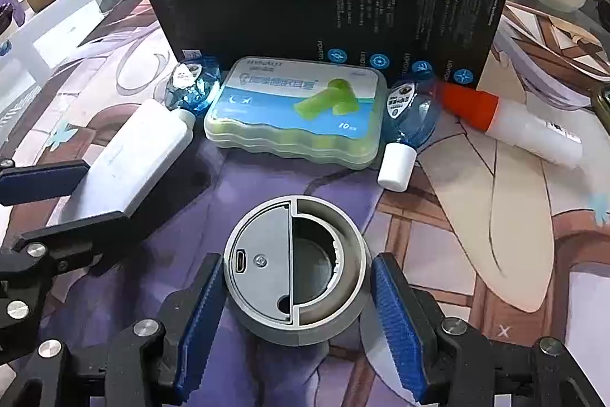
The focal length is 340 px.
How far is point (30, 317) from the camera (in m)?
0.075
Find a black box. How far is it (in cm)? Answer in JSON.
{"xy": [328, 3], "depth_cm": 13.6}
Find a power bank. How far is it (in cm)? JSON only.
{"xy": [149, 154], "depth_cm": 14.5}
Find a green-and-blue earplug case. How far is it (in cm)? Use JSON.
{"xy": [300, 109], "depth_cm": 14.7}
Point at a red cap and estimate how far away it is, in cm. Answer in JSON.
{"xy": [471, 105], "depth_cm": 14.3}
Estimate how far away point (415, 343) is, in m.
0.072
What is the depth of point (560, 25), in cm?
19.5
